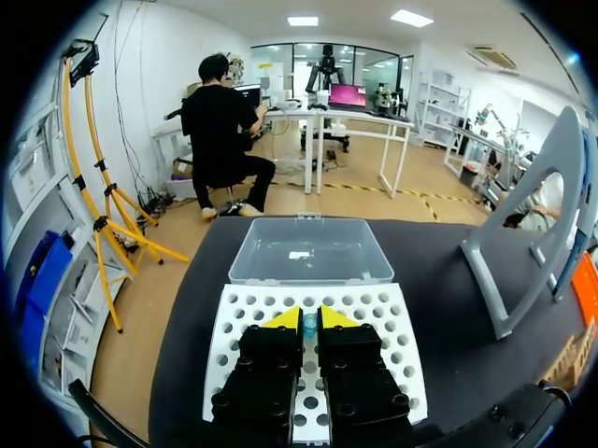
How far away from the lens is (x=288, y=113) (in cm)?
124.2

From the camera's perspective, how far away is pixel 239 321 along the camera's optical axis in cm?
11.1

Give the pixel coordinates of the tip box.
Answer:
[234,327]

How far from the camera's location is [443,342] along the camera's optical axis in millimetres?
149

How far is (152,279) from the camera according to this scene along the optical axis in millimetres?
1017

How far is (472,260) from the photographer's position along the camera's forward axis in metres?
0.22

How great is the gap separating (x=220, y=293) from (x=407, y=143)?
421.8 centimetres

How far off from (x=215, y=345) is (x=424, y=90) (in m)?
4.88

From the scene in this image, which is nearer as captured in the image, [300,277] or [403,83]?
[300,277]

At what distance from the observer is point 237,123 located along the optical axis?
1.03 m

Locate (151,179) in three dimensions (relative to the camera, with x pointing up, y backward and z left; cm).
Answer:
(58.4, -158.9, 169.4)

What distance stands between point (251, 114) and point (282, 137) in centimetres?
236.3

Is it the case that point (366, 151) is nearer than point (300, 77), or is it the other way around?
point (366, 151)

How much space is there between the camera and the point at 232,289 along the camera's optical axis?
0.13m

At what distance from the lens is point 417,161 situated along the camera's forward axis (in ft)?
8.54

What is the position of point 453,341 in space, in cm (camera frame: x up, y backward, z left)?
(-11.6, -14.8, -15.6)

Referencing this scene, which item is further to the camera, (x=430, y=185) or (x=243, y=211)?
(x=430, y=185)

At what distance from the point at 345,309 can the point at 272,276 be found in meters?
0.10
